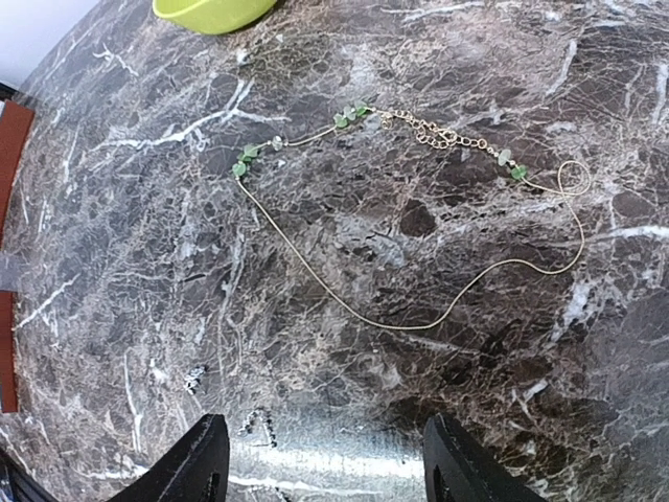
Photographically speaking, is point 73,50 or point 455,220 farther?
point 73,50

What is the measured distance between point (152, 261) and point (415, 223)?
0.545ft

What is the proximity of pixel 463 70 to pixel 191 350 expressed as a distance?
8.23 inches

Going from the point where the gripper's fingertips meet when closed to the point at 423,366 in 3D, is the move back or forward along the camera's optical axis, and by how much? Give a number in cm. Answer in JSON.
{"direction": "forward", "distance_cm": 4.6}

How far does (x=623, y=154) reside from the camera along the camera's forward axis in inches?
4.57

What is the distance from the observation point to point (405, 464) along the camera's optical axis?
13.4cm

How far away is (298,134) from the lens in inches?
7.28

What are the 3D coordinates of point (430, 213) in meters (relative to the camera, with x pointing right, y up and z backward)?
(0.045, 0.016, -0.150)

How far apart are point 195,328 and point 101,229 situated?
13.6 cm

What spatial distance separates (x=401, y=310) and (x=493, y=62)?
12.9 centimetres

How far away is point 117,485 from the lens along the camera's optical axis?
205mm

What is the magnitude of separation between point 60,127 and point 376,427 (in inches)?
18.30

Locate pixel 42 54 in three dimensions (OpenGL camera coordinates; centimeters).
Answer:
(-58.7, 40.9, -50.5)

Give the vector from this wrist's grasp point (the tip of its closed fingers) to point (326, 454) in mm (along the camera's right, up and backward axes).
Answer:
(1, -42, -55)

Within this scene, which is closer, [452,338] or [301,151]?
[452,338]

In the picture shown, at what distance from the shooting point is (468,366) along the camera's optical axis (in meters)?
0.132

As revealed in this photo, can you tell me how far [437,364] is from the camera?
13.8 centimetres

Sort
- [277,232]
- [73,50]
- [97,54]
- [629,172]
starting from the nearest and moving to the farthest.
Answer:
[629,172]
[277,232]
[97,54]
[73,50]

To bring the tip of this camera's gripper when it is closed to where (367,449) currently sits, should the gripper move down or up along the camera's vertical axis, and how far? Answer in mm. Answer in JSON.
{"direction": "down", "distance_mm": 36}

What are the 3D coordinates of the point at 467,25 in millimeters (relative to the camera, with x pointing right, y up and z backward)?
(77, 121, -155)

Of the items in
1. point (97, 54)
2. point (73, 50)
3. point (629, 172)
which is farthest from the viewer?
point (73, 50)

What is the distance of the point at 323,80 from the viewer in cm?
18.5

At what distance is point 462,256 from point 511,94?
0.268 ft

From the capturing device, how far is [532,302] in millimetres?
126

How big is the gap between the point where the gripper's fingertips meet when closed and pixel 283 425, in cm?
7.7

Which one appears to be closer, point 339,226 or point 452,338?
point 452,338

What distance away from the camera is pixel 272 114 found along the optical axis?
0.641 feet
